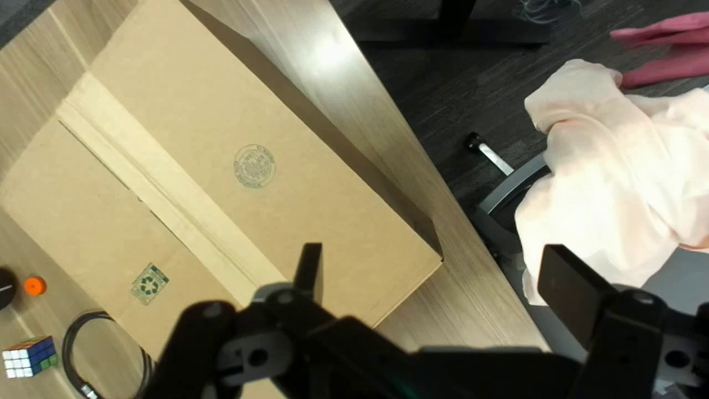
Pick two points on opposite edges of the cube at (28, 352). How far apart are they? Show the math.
Actual size ≈ 6.9 cm
Edge pixels: (26, 341), (34, 375)
Size in pixels = √((34 − 26)² + (375 − 341)²) = 35 px
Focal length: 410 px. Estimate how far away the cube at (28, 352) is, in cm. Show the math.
Depth = focal length × actual size ÷ size in pixels = 410 × 6.9 ÷ 35 = 80.8 cm
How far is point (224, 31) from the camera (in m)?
0.555
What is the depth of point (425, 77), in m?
1.387
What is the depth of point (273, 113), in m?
0.460
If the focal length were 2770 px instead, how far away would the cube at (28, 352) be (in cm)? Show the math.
Depth = focal length × actual size ÷ size in pixels = 2770 × 6.9 ÷ 35 = 546.1 cm
